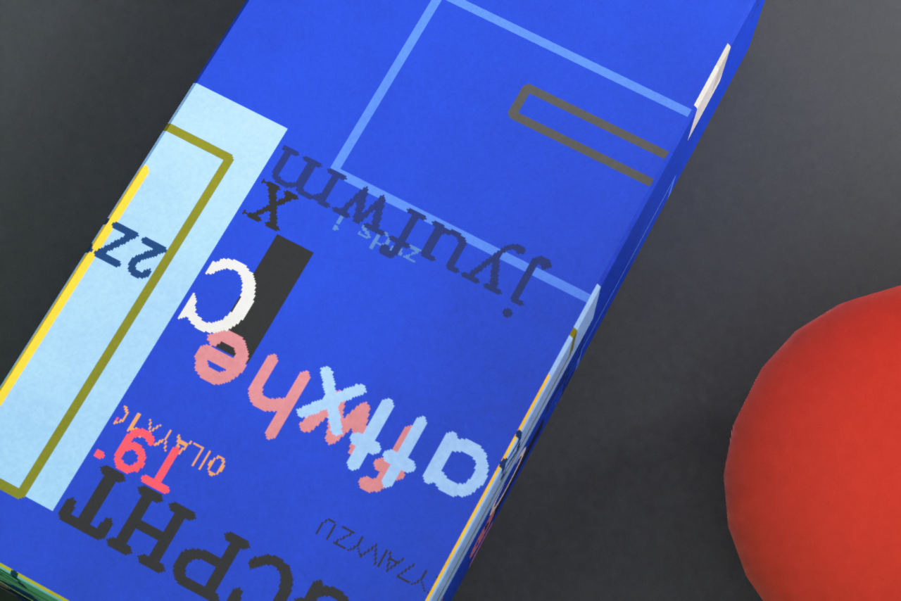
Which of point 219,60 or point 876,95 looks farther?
point 876,95

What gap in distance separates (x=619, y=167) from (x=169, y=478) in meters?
0.101

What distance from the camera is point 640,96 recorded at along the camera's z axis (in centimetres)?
38.3

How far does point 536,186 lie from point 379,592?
3.22 inches

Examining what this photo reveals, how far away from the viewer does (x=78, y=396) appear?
362 millimetres

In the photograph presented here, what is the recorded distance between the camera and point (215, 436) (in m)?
0.359

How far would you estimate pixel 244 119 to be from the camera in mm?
380

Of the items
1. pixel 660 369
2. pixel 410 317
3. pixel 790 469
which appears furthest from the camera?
pixel 660 369

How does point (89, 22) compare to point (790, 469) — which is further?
point (89, 22)

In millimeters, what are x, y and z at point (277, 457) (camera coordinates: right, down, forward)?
(-31, 28, 358)

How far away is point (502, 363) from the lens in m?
0.365

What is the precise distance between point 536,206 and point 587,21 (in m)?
0.040

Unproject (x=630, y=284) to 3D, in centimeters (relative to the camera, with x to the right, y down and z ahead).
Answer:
(3.7, -0.3, 41.4)

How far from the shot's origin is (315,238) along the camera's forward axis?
37.2 centimetres

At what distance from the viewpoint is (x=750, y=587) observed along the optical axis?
394mm

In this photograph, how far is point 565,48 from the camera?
1.266 ft

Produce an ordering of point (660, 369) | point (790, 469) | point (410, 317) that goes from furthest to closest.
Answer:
1. point (660, 369)
2. point (410, 317)
3. point (790, 469)

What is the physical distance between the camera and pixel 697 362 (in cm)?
40.9

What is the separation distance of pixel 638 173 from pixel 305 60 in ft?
0.220

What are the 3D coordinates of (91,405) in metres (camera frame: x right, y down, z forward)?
(-0.064, 0.019, 0.361)

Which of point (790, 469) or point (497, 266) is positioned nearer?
point (790, 469)

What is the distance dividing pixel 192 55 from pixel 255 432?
0.106 metres

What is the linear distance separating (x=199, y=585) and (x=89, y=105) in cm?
12.3
